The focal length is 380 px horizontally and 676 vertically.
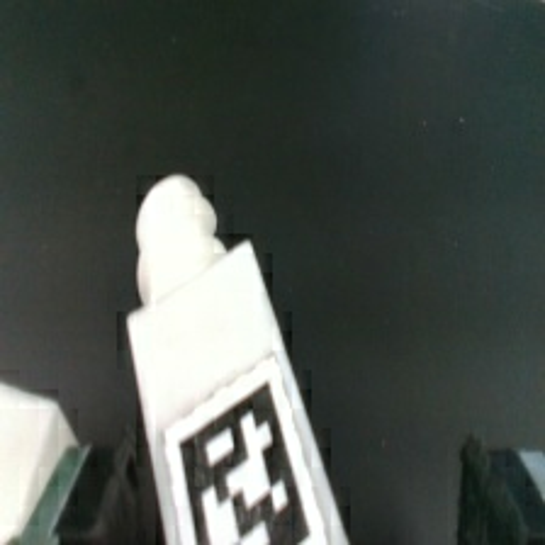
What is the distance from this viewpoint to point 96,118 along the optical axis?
0.150m

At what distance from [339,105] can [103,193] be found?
0.302ft

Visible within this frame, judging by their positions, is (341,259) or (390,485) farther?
(341,259)

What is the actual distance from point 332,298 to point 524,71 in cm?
11.3

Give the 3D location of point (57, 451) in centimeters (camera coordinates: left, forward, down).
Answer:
(4.0, 7.1, 1.9)

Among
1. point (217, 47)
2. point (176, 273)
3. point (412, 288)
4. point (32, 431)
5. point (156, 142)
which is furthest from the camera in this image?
point (217, 47)

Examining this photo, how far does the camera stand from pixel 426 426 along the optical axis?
0.110 meters

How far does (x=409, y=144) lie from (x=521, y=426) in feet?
0.224

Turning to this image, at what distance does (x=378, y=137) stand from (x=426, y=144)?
1.9 centimetres

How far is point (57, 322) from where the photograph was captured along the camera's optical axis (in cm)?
11.9

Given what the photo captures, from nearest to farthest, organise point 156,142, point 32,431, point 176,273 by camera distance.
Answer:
point 32,431
point 176,273
point 156,142

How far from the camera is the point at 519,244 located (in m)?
0.134

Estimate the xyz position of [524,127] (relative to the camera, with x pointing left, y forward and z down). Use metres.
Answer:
(-0.100, 0.155, -0.032)

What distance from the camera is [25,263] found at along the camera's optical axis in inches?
4.96

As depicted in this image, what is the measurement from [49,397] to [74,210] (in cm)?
4.0

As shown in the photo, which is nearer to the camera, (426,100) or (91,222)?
(91,222)

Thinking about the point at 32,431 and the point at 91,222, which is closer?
the point at 32,431

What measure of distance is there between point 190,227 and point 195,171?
4.3 centimetres

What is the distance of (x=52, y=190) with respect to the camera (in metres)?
0.137

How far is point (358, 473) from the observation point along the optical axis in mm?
105

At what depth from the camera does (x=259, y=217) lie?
0.135 metres

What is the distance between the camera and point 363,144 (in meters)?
0.149

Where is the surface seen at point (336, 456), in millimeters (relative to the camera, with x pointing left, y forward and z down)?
(-17, 106, 29)
